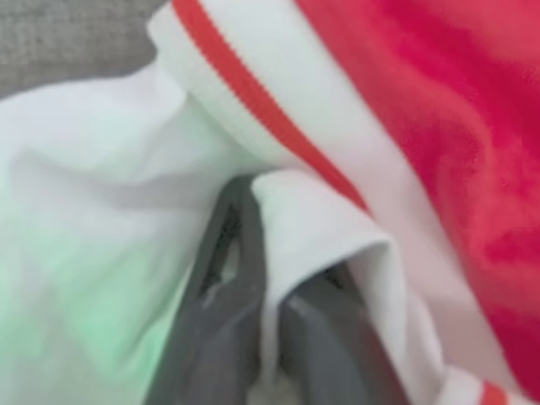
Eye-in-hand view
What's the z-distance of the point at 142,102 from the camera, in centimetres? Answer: approximately 8.2cm
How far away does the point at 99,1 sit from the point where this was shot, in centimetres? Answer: approximately 8.6cm
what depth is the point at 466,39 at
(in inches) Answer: approximately 3.3in
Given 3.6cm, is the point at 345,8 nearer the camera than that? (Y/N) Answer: N
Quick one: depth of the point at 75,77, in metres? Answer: approximately 0.087m
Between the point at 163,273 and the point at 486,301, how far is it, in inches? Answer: approximately 1.9in
